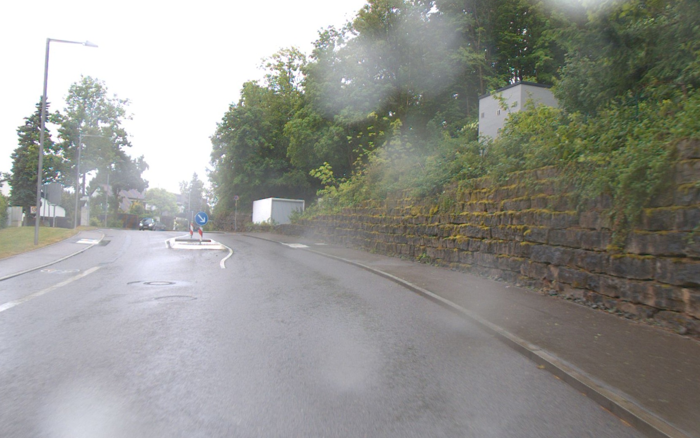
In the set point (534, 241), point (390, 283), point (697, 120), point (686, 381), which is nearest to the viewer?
point (686, 381)

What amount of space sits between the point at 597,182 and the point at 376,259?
13.8m

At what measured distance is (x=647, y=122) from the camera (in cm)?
1283

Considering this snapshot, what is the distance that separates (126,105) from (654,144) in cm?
6526

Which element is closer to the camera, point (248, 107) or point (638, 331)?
point (638, 331)

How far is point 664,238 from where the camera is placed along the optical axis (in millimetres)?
10209

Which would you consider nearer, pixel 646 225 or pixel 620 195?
pixel 646 225

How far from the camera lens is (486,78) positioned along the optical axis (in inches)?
1992

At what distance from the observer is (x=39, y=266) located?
757 inches

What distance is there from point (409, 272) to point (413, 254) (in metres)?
6.17

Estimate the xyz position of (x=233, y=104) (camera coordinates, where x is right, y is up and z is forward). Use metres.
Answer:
(-11.16, 10.49, 65.20)

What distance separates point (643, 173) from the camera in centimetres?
1161

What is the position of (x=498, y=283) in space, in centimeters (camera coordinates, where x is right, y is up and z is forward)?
(356, -146, 1640)

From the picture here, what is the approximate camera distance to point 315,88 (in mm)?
50374

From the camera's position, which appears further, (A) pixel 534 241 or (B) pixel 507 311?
(A) pixel 534 241

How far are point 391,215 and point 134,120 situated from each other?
166 ft

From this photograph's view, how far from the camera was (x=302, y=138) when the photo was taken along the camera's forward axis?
49.0 metres

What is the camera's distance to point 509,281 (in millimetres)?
16398

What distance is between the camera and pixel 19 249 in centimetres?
2487

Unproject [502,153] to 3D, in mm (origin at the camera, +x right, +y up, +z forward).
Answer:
(4572, 1870, 20544)

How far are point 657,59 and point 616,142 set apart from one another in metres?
2.51

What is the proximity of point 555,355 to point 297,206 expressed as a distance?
170 ft

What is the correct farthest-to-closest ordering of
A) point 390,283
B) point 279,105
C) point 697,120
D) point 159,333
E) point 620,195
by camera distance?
point 279,105 → point 390,283 → point 620,195 → point 697,120 → point 159,333
